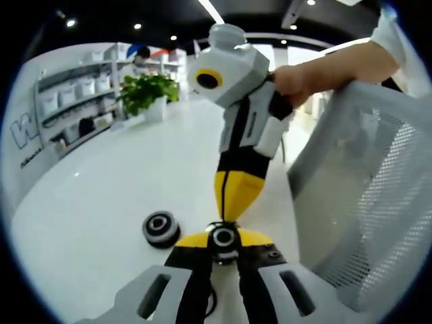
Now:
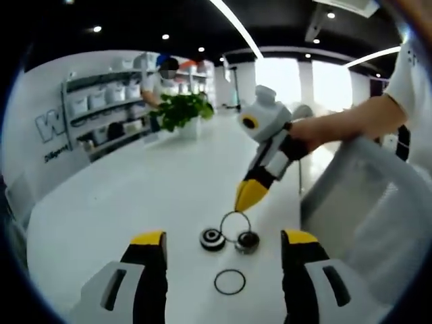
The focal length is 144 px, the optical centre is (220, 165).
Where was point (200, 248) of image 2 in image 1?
[147, 245]
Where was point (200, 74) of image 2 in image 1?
[172, 63]
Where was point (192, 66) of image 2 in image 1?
[164, 55]
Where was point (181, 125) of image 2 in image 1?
[146, 107]
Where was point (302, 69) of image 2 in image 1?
[277, 55]
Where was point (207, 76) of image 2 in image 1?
[179, 65]
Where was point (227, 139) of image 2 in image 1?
[194, 117]
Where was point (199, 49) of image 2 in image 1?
[171, 38]
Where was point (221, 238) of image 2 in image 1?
[172, 228]
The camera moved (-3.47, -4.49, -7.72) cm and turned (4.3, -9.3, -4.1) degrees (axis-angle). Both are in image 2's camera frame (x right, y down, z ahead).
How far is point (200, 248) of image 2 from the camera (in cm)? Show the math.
Same point in image 1: (147, 245)
Lens distortion: too large to triangulate
Depth by eye ~ 21.5 cm
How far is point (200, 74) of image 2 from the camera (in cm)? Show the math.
Same point in image 1: (172, 63)
Lens distortion: too large to triangulate
Depth by eye ~ 344.1 cm
